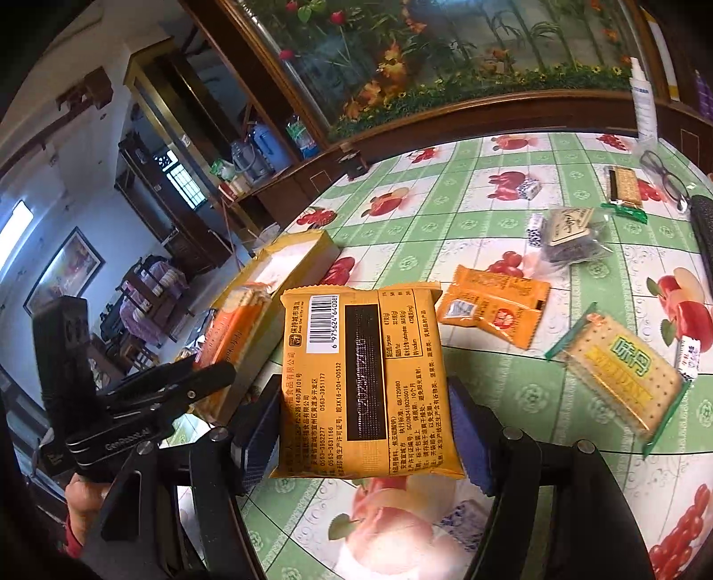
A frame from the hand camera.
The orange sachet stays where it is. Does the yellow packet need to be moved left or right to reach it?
Right

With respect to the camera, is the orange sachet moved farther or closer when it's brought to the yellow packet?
Closer

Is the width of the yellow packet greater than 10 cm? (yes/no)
No

